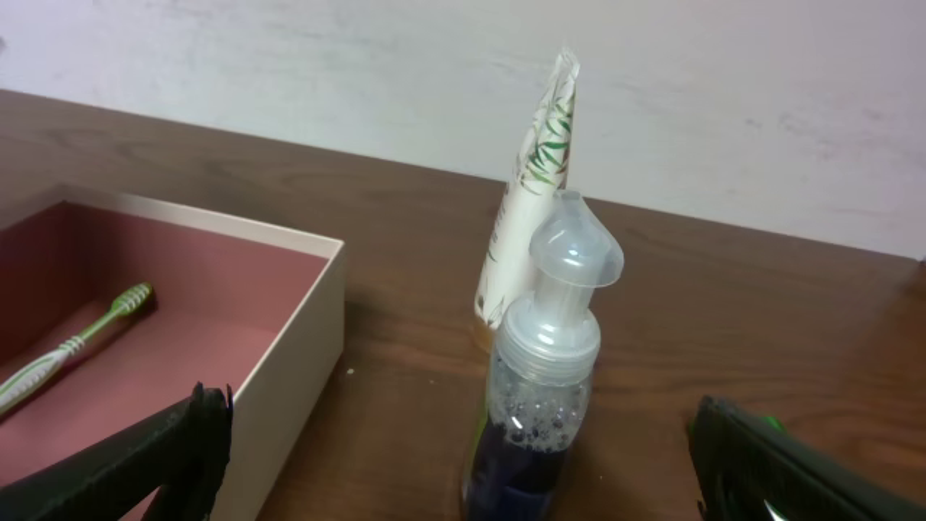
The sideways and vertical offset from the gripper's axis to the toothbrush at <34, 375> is 0.236 meters to the left and 0.095 meters down.
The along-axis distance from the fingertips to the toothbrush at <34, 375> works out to 0.134 meters.
